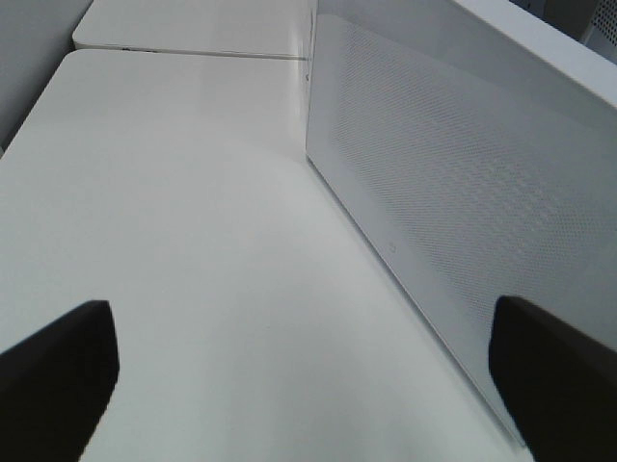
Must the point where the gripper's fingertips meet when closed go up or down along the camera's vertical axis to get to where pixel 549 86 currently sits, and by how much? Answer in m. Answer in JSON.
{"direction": "up", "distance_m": 0.093}

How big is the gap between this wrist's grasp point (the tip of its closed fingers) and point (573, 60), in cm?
20.2

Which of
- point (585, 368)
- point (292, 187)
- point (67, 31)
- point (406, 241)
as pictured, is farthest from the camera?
point (67, 31)

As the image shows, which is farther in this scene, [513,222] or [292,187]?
[292,187]

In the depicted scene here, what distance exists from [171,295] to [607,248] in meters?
0.33

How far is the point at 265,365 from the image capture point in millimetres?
386

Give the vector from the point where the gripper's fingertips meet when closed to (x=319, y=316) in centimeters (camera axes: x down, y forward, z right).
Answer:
(6.2, 29.8, 1.1)

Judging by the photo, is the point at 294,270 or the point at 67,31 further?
the point at 67,31

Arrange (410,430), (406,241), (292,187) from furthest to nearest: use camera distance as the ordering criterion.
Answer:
(292,187), (406,241), (410,430)

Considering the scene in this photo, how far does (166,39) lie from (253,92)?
7.53 inches

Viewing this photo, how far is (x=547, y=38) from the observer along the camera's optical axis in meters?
0.25

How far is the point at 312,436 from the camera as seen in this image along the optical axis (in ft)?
1.15

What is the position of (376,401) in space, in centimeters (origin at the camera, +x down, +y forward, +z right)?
(14.8, 37.0, 5.4)

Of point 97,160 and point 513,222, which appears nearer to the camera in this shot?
point 513,222

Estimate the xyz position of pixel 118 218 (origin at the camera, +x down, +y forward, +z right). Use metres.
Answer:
(0.008, 0.485, -0.191)

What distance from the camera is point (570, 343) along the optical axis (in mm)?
93

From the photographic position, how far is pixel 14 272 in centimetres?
43.6

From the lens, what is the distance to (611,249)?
9.14 inches

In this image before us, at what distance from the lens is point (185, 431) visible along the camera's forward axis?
1.147ft

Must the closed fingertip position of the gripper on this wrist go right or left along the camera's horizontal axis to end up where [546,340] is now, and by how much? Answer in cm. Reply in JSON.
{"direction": "right", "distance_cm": 4.9}

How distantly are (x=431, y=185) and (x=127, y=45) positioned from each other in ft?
1.82

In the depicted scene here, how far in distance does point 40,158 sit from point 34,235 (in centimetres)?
11.6

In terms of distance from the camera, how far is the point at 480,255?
1.058 feet

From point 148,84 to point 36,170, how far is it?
0.19m

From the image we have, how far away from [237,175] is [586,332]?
14.68 inches

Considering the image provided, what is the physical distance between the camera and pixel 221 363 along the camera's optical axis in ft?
1.26

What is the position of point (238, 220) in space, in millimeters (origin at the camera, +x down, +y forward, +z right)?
(11, 489, -70)
